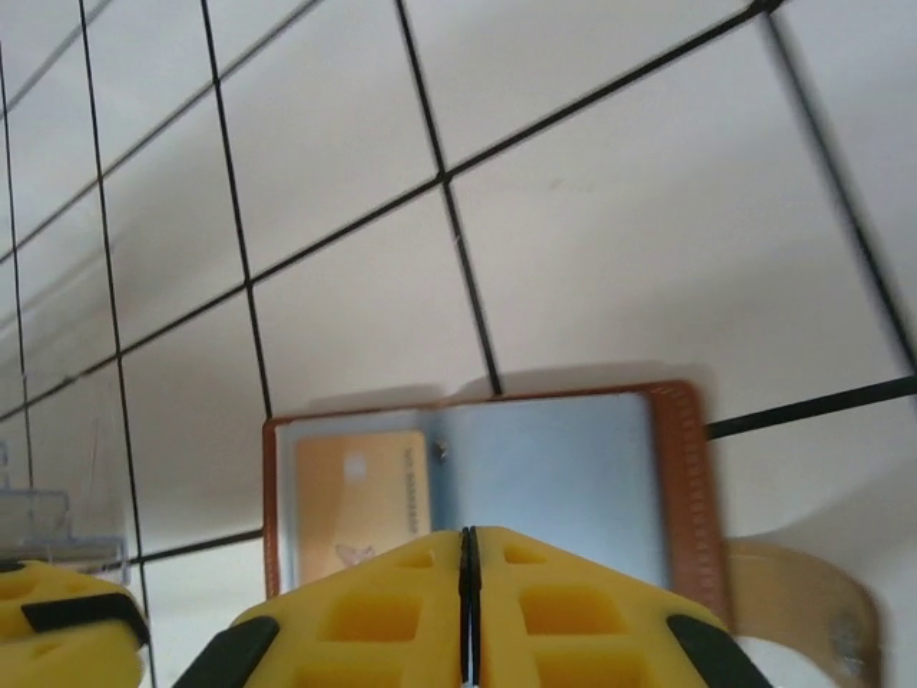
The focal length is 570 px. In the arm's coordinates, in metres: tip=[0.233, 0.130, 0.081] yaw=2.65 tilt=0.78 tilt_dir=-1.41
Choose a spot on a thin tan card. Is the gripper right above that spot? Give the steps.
Thin tan card: at (361, 483)
Going straight down, the gripper lands at: (599, 505)
Error right in the image: about -0.075 m
Error up in the image: about 0.004 m
Image right, in the arm's axes = (cos(yaw), sin(yaw)) = (cos(2.65), sin(2.65)) = (-0.882, 0.472)
Image up, in the arm's axes = (-sin(yaw), cos(yaw)) = (-0.472, -0.882)
Move = error right * image right + error up * image up = -0.075 * (-0.882, 0.472) + 0.004 * (-0.472, -0.882) = (0.064, -0.039) m
Goal = tip + move = (0.233, 0.130) + (0.064, -0.039) = (0.297, 0.091) m
Distance to move = sqrt(0.064^2 + (-0.039)^2) = 0.075 m
Lined up (within 0.02 m)? 0.075 >= 0.02, so no
